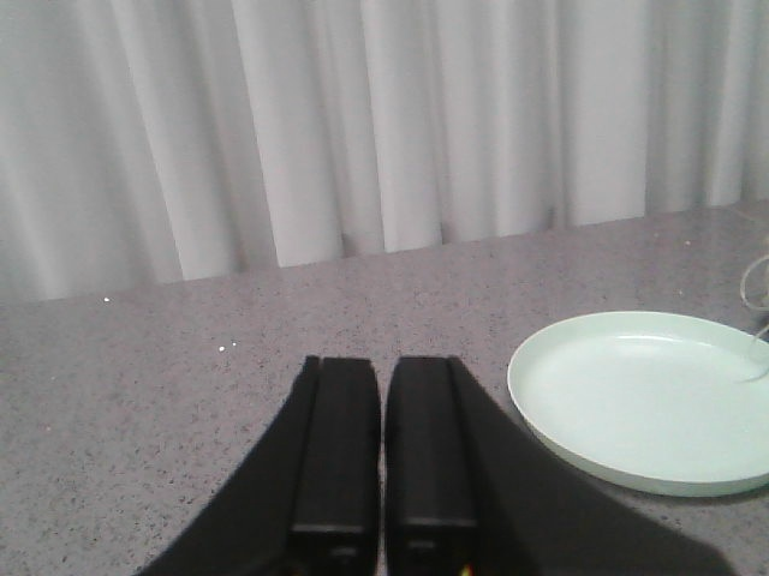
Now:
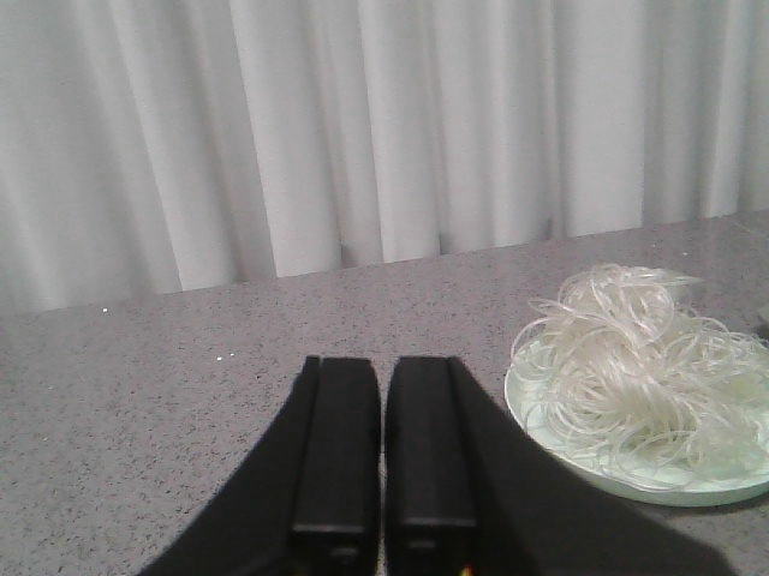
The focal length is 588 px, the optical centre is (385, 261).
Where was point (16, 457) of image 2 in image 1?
[19, 447]
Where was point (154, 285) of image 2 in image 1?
[155, 274]
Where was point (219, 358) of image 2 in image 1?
[221, 347]
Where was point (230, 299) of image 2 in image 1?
[231, 289]
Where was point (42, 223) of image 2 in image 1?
[43, 213]
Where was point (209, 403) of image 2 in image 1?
[212, 393]
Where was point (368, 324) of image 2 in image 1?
[370, 314]
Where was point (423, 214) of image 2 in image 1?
[425, 203]
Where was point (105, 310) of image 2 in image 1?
[106, 299]
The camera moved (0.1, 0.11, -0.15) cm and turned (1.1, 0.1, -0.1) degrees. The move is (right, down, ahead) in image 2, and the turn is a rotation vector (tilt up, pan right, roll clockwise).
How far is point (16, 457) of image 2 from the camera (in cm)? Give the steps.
In image 1: (19, 447)
Lens distortion: small
With the camera's turn undone = (19, 447) rotated by (-1.1, -0.1, 0.1) degrees = (15, 459)
Shift in y = 459 - 457 = 2 px, too small to triangulate
Estimated depth ≈ 43.6 cm
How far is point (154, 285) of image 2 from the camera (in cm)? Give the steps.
In image 1: (155, 274)
Lens distortion: small
With the camera's turn undone = (155, 274) rotated by (-1.1, -0.1, 0.1) degrees = (154, 285)
Shift in x = 154 - 154 = 0 px, too small to triangulate
Estimated depth ≈ 74.2 cm
